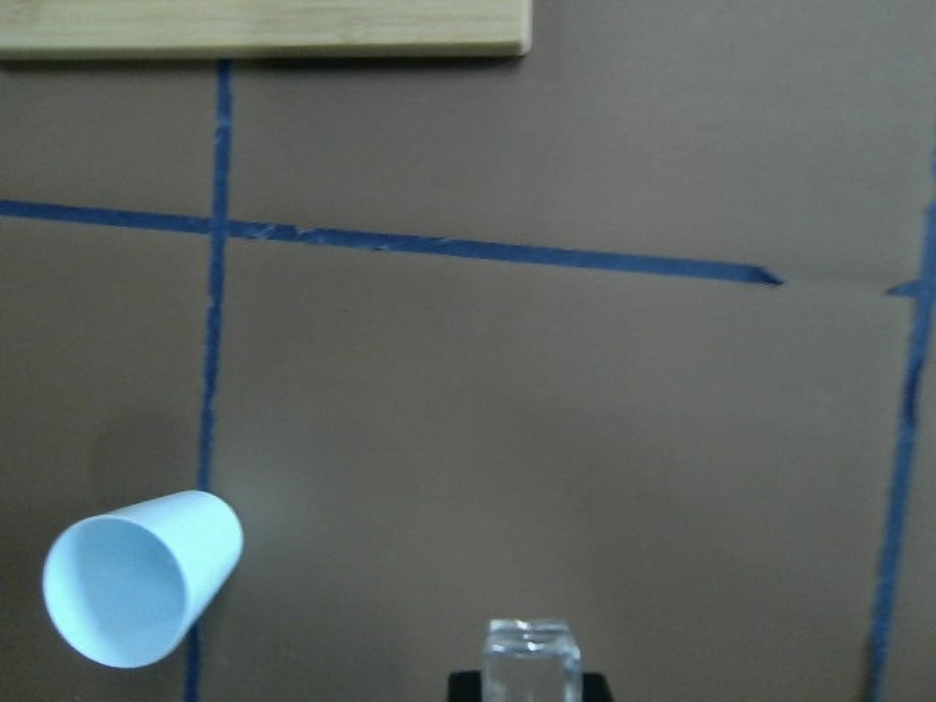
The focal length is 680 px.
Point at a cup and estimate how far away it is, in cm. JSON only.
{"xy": [132, 574], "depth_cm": 39.0}
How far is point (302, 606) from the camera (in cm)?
40.8
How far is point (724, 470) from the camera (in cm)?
37.6
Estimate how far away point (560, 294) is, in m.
0.38
